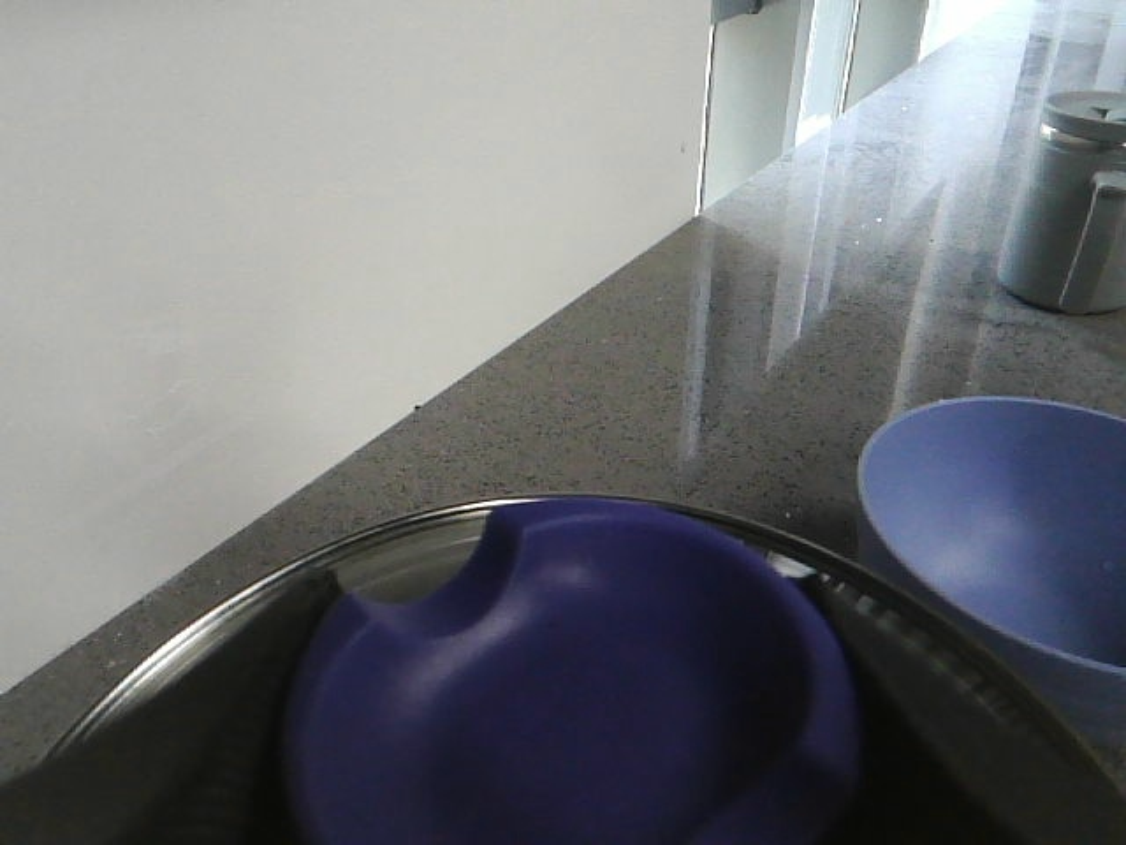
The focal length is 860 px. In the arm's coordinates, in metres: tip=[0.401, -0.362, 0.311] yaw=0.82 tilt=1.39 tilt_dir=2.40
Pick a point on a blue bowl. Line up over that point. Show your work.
Blue bowl: at (620, 682)
Where the gripper would land: (561, 633)
Offset right in the image ~ 0.007 m
Offset up in the image ~ -0.011 m
Image right, in the arm's axes = (cos(yaw), sin(yaw)) = (cos(0.82), sin(0.82)) = (0.682, 0.731)
Image up, in the arm's axes = (-sin(yaw), cos(yaw)) = (-0.731, 0.682)
Move = offset right * image right + offset up * image up = 0.007 * (0.682, 0.731) + (-0.011) * (-0.731, 0.682) = (0.013, -0.002) m
Goal = tip + move = (0.401, -0.362) + (0.013, -0.002) = (0.414, -0.364) m
Distance to move = sqrt(0.013**2 + (-0.002)**2) = 0.013 m
Lined up already (within 0.02 m)? 0.013 < 0.02, so yes
